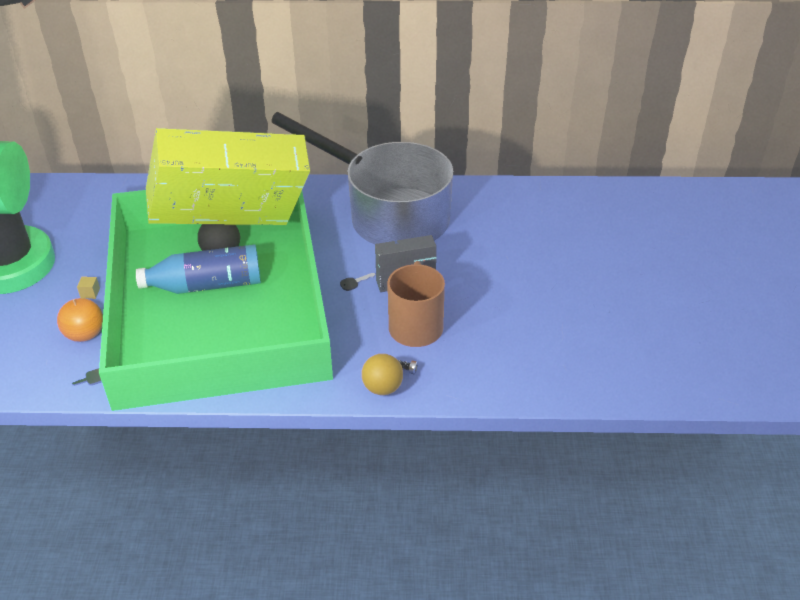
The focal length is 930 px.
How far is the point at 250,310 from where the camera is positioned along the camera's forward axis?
1390 mm

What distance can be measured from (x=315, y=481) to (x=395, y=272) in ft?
3.69

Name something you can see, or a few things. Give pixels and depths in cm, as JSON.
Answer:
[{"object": "key", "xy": [353, 282], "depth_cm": 143.4}, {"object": "cube", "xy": [88, 287], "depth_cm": 140.1}]

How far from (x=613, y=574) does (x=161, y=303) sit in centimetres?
126.7

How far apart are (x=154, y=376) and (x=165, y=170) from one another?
285 mm

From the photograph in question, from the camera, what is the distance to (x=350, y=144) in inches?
73.04

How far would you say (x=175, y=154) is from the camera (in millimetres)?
1283

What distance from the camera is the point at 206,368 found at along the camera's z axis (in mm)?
1229

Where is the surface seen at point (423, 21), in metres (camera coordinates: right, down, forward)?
(0.042, -0.502, 1.676)

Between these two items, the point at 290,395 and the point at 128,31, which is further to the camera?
the point at 128,31

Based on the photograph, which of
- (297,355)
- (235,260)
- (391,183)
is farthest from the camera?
(391,183)

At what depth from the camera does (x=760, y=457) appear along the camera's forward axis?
235.5 centimetres

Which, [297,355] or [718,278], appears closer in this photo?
[297,355]

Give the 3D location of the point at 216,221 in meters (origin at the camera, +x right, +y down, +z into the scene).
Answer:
(-0.282, -0.121, 1.430)

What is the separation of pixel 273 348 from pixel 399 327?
0.19m

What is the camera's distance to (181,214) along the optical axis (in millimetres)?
1393

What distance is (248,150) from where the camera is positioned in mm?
1325

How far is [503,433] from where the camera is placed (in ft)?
7.94
